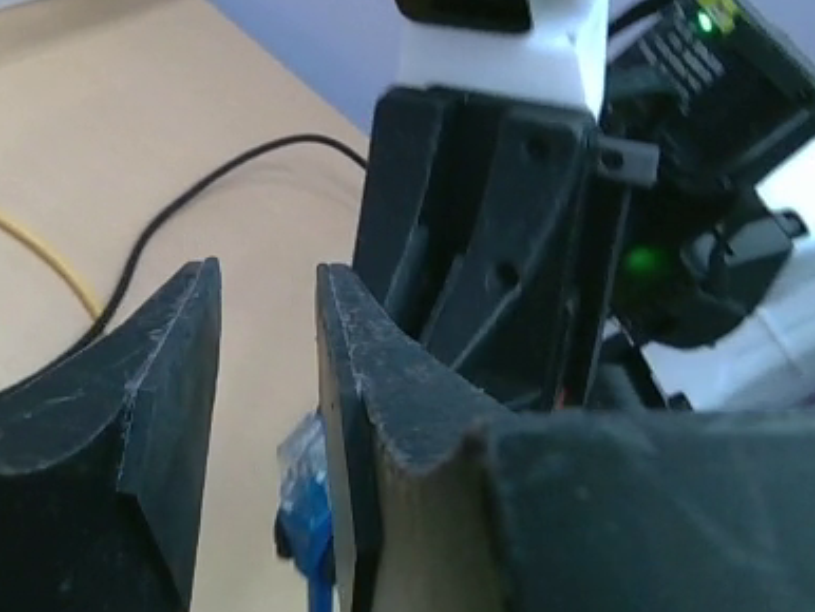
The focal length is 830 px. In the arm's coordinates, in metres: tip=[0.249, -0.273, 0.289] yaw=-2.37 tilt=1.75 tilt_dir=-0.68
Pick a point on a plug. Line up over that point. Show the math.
Plug: at (305, 480)
Going straight down, the gripper lands: below the picture
Offset right in the picture ~ 0.034 m
Offset up in the picture ~ -0.007 m (measured in the arm's xy plane; from this camera angle, the point appears above the landing spot)
Picture right, in the arm's axes = (cos(yaw), sin(yaw)) = (cos(-2.37), sin(-2.37)) = (-0.717, -0.697)
Picture up, in the arm's axes = (-sin(yaw), cos(yaw)) = (0.697, -0.717)
Move = offset right * picture right + offset up * picture up = 0.034 * (-0.717, -0.697) + (-0.007) * (0.697, -0.717) = (-0.029, -0.019) m
New position = tip + move = (0.249, -0.273) + (-0.029, -0.019) = (0.220, -0.292) m
Distance to move = sqrt((-0.029)**2 + (-0.019)**2) = 0.035 m
Lined up to begin with (within 0.02 m)? 0.035 >= 0.02, so no
